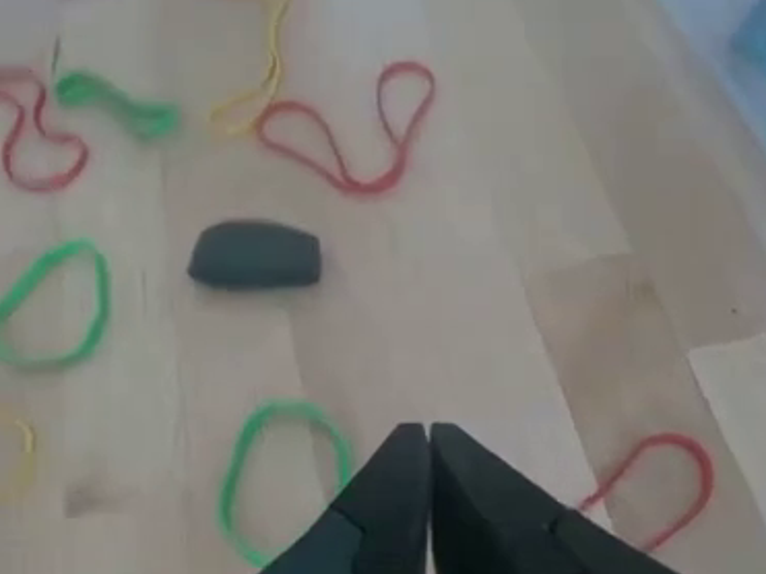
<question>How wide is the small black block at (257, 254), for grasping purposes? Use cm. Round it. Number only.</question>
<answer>3</answer>
